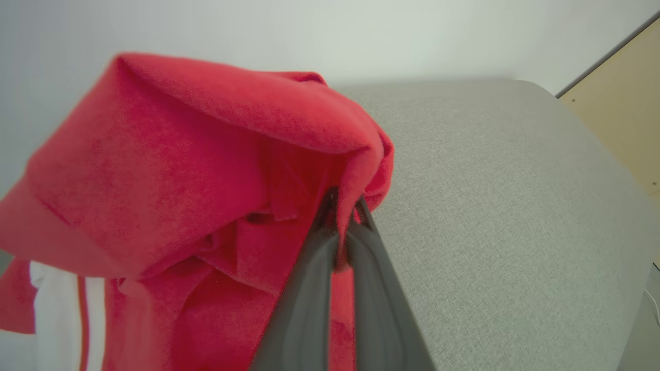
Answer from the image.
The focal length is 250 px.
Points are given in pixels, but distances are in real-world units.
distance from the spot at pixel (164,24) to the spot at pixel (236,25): 3 in.
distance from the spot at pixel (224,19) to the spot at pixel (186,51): 2 in.
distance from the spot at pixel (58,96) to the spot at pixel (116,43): 3 in.
